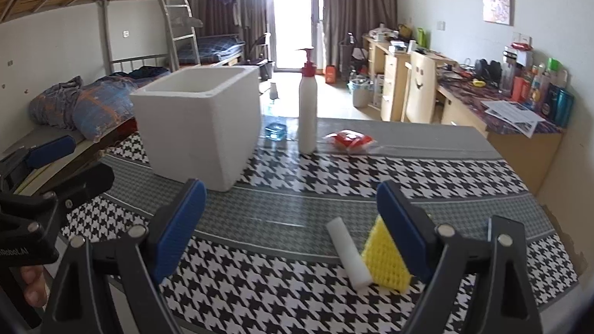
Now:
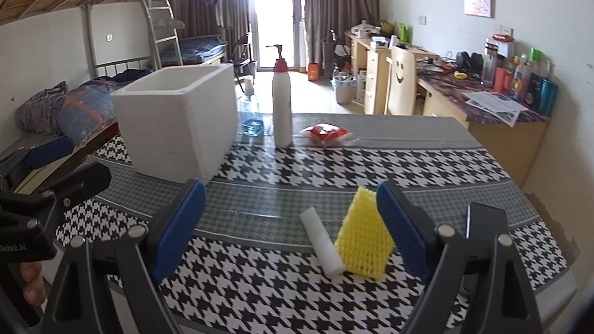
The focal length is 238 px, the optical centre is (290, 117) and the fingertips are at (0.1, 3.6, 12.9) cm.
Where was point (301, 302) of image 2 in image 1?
[327, 314]
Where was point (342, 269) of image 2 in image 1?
[369, 281]
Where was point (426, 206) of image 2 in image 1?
[448, 217]
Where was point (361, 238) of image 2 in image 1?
[388, 249]
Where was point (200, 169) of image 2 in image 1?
[223, 174]
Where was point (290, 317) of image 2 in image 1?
[316, 329]
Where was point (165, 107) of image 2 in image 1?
[189, 109]
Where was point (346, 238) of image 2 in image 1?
[374, 249]
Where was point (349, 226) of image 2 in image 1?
[377, 238]
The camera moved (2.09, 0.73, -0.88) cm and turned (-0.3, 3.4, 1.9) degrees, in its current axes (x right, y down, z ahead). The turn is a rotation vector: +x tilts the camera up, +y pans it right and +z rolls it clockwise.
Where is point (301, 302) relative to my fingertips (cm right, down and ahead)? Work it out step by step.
In image 1: (327, 314)
Lens distortion: too large to triangulate
Depth by eye ≈ 18.2 cm
Right of the camera ≈ 1.1 cm
Down from the camera ≈ 18.3 cm
Offset = (right, down, depth) - fingertips = (1.1, 18.3, 18.2) - (0.1, 3.6, 12.9) = (1.0, 14.7, 5.3) cm
Would closing now pinch that exact spot? no
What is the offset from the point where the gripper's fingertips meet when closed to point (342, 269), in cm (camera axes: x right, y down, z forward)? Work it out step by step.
In image 1: (369, 281)
Lens distortion: too large to triangulate
Depth by eye ≈ 19.7 cm
Right of the camera ≈ 5.1 cm
Down from the camera ≈ 15.1 cm
Offset = (right, down, depth) - fingertips = (5.1, 15.1, 19.7) - (0.1, 3.6, 12.9) = (5.0, 11.5, 6.8) cm
Would closing now pinch that exact spot? no
